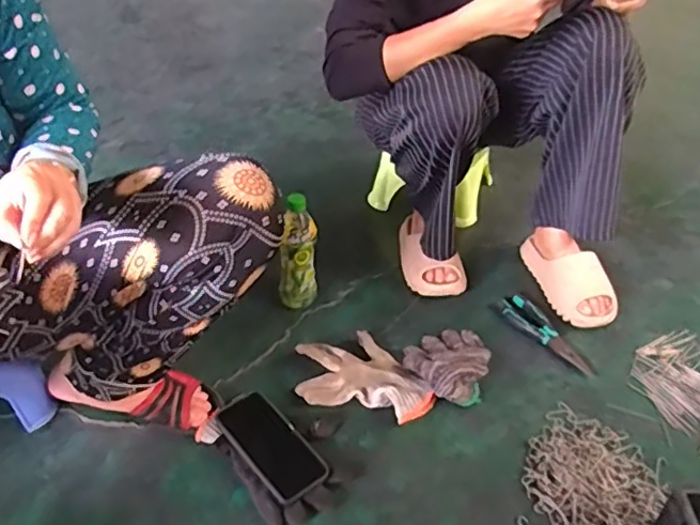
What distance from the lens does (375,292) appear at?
3.825 ft

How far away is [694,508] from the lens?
0.732m

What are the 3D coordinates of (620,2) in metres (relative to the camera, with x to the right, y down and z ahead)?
(0.339, -0.326, 0.800)

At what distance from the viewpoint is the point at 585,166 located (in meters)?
1.004

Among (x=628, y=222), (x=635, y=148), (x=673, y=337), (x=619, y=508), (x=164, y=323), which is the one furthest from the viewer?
(x=635, y=148)

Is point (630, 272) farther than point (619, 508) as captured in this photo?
Yes

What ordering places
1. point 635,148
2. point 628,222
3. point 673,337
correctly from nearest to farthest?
1. point 673,337
2. point 628,222
3. point 635,148

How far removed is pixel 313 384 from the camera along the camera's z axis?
96.0 cm

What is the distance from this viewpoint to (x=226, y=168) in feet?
2.335

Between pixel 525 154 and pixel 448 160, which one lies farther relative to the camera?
pixel 525 154

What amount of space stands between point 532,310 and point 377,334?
11.00 inches

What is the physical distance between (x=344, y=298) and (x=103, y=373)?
0.459 m

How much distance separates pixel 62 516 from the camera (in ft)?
2.643

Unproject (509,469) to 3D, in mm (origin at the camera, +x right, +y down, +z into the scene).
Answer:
(223, 291, 891)

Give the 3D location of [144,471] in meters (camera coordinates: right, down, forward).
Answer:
(-0.280, 0.284, 0.854)

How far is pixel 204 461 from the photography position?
875 mm

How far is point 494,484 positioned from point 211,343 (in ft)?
1.611

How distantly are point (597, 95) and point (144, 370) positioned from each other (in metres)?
0.763

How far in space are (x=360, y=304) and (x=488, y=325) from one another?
22.8cm

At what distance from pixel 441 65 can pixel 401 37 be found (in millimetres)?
81

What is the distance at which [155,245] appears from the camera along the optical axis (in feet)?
2.277

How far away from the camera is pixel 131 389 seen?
87.2 centimetres

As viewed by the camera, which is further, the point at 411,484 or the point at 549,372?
the point at 549,372
